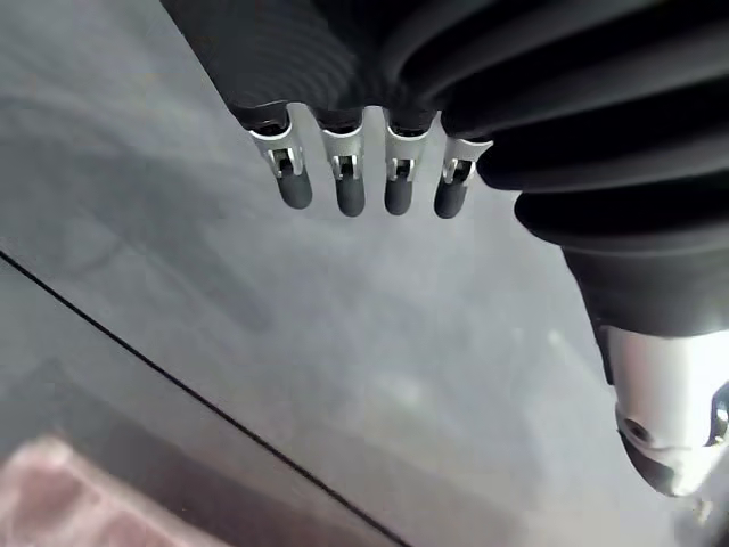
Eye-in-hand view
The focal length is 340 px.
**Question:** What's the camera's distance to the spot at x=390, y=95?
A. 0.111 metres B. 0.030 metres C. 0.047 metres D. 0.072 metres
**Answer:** D

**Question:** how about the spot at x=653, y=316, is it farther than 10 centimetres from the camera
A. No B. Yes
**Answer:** A

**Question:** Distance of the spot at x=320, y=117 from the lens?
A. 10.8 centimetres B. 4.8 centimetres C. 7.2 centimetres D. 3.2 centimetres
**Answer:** A

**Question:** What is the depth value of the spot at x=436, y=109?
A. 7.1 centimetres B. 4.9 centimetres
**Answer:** A

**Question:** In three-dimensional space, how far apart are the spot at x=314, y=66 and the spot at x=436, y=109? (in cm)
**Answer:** 2.6 centimetres.

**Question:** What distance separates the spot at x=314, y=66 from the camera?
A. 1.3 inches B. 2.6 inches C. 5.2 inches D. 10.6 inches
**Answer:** B

